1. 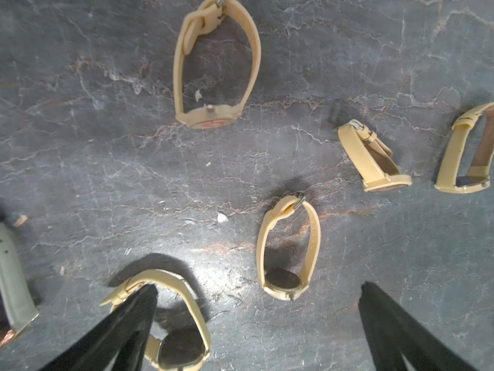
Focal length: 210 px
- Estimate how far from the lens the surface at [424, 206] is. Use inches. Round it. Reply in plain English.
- The camera is 8 inches from the surface at [424, 206].
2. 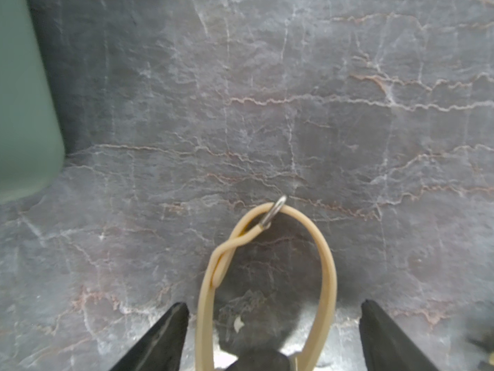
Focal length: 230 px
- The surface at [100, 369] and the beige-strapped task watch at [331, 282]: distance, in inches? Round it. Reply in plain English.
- Best guess: 4 inches.
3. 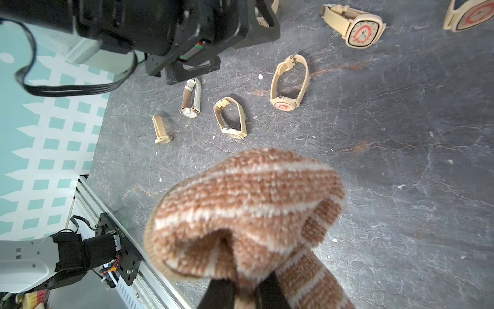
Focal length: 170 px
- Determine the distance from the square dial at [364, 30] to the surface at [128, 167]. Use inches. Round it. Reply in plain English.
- About 21 inches, straight-line.
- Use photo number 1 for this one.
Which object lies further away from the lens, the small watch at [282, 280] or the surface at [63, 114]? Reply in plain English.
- The small watch at [282, 280] sits farther back.
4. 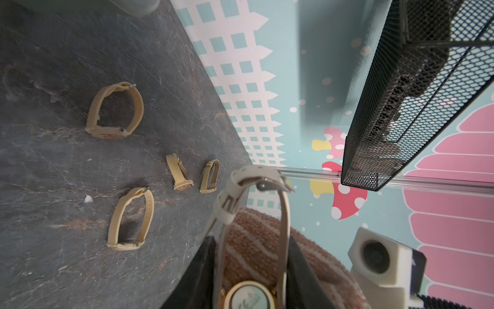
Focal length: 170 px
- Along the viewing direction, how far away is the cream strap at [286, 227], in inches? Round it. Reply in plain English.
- 3 inches, roughly.
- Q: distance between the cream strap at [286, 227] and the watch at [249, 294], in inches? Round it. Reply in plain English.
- Approximately 1 inch.
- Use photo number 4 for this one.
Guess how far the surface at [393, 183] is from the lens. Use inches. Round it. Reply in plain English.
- 28 inches.
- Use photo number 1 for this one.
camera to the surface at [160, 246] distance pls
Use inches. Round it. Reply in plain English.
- Estimated at 6 inches.
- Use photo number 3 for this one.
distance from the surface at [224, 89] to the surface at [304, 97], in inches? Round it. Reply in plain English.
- Close to 6 inches.
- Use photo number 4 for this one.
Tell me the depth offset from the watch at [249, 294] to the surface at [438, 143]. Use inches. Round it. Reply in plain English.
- Depth difference is 18 inches.
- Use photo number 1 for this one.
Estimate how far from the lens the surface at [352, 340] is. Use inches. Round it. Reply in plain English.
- It's 9 inches away.
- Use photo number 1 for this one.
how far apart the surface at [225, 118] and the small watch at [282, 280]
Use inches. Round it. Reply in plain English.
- Estimated: 5 inches.
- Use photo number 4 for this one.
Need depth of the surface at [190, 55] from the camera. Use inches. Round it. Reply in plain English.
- It's about 14 inches away.
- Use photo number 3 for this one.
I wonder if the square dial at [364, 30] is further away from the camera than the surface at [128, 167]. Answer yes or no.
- No
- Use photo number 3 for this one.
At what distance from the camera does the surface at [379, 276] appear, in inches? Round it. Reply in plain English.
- 8 inches, roughly.
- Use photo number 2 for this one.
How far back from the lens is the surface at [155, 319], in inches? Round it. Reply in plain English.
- 4 inches or so.
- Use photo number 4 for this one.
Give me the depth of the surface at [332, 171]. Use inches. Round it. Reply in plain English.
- About 31 inches.
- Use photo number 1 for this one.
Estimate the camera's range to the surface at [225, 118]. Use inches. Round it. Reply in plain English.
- Its depth is about 5 inches.
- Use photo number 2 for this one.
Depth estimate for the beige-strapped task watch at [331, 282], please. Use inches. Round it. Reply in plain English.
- Roughly 4 inches from the viewpoint.
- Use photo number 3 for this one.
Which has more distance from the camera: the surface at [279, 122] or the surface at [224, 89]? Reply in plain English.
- My answer is the surface at [224, 89].
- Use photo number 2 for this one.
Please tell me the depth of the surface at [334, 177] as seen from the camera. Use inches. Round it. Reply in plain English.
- The depth is 4 inches.
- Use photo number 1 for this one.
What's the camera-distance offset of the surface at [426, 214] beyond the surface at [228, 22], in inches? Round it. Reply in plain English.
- That's about 3 inches.
